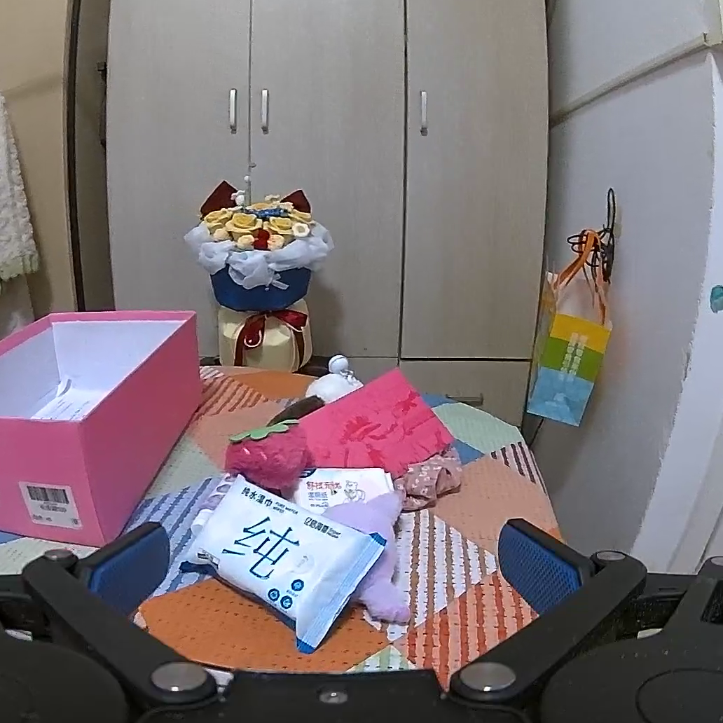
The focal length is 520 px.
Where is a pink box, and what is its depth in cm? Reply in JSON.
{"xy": [83, 425], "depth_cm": 32.3}
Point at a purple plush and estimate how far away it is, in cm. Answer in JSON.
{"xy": [375, 514], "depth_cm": 35.7}
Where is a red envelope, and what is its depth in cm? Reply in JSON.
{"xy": [379, 425], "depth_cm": 46.1}
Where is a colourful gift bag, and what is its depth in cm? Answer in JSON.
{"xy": [574, 334], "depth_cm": 78.4}
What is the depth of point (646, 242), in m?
0.689
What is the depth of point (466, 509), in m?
0.432
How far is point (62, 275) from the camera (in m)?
1.266
